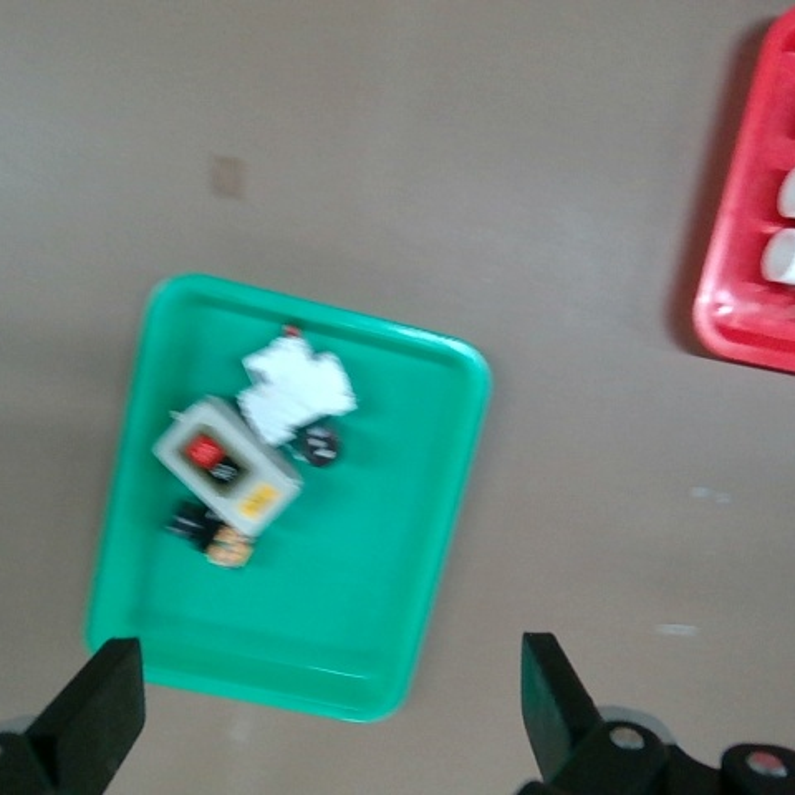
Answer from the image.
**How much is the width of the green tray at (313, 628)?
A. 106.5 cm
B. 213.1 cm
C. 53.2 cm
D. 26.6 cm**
D

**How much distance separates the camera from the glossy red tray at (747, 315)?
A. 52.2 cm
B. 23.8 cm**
A

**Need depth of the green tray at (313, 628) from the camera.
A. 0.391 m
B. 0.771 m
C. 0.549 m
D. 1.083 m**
C

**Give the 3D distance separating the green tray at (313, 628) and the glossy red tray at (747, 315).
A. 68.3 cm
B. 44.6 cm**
B

